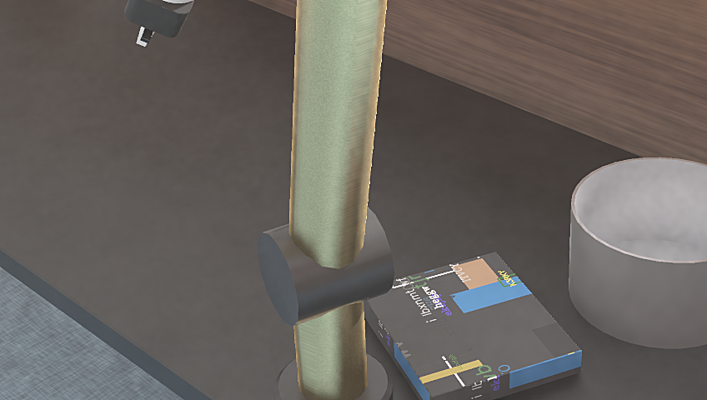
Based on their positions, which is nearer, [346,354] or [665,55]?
[346,354]

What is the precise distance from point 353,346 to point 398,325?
0.127 meters

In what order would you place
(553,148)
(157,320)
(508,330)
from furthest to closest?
(553,148) > (157,320) > (508,330)

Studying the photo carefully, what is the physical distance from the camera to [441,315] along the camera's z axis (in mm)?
1115

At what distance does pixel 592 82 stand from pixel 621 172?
0.343 metres

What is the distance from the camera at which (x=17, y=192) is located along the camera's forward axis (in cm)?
136.5

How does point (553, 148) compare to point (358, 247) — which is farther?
point (553, 148)

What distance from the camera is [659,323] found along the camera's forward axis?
3.576 ft

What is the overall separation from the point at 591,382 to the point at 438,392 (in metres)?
0.140

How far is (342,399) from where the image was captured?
1007 millimetres

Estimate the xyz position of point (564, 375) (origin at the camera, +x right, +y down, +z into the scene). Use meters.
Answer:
(0.181, 0.150, 1.076)

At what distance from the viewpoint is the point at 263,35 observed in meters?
1.668

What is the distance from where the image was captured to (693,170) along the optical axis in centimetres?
118.3

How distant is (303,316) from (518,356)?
22.3 cm

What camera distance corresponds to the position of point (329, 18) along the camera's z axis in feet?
2.532

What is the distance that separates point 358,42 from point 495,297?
0.413m

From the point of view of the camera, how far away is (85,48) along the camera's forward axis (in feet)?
5.435

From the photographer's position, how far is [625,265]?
107.0 cm

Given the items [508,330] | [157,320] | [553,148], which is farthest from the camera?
[553,148]

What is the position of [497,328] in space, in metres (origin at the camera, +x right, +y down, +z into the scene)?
(0.125, 0.112, 1.097)

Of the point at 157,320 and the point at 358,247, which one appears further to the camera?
the point at 157,320

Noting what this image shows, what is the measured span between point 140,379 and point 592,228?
43.63 inches

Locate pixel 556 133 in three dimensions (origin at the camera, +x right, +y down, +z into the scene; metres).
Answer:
(0.230, -0.075, 1.422)
